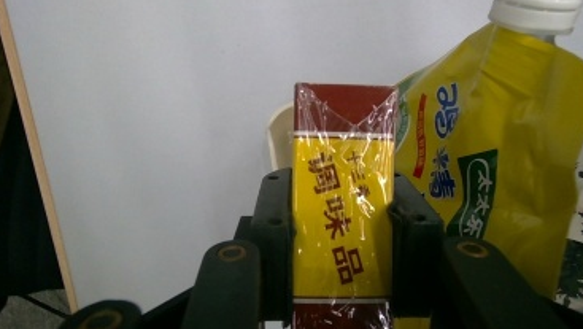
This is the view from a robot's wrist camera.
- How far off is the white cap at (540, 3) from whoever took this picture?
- 0.086 m
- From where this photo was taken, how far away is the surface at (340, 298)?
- 0.082 m
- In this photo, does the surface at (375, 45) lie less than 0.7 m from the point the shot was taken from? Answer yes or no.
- Yes
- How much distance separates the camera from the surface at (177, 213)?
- 0.268 m
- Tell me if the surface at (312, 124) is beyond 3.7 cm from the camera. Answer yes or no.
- Yes
